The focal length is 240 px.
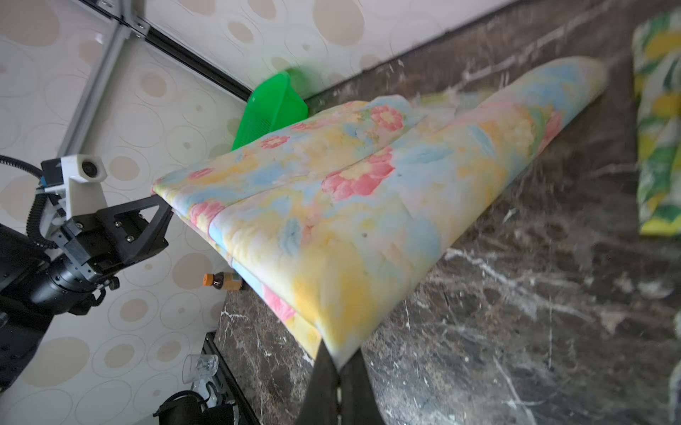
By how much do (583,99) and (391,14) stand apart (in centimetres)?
33.6

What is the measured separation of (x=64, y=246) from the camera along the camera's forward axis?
10.08 inches

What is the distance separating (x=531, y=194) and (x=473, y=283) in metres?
0.109

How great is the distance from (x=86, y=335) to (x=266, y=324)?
462 mm

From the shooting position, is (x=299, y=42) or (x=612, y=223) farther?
(x=299, y=42)

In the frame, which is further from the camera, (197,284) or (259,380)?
(197,284)

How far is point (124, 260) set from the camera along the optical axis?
29.1 centimetres

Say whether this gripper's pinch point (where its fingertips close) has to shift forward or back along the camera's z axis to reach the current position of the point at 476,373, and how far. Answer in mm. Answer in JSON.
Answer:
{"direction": "forward", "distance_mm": 154}

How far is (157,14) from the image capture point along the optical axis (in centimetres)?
56.7

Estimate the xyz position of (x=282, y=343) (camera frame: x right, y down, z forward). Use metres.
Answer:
(-0.118, 0.253, 0.485)

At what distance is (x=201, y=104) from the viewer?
0.712 meters

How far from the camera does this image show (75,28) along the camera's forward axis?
0.538 meters

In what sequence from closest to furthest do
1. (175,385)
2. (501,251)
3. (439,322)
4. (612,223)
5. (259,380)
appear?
(612,223) < (501,251) < (439,322) < (259,380) < (175,385)

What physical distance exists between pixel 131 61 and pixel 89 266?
0.595 metres

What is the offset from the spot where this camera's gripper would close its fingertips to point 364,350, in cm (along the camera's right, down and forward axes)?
(3.5, 14.1, 25.4)

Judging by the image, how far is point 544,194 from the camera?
9.69 inches

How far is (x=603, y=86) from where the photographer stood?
0.233 m

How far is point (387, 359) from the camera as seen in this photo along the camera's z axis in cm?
32.0

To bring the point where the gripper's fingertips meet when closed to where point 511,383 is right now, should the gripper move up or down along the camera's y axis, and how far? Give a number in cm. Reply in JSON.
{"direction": "down", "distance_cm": 10.4}

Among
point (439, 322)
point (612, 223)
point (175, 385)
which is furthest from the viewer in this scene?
point (175, 385)

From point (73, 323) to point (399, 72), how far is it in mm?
907

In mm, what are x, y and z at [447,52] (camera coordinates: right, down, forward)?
(169, -236, 379)

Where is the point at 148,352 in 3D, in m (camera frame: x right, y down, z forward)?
(-0.542, 0.374, 0.668)

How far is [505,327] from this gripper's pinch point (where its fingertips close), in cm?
23.1

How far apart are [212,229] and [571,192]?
316 millimetres

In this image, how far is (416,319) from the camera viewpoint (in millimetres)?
306

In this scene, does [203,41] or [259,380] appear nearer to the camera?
[259,380]
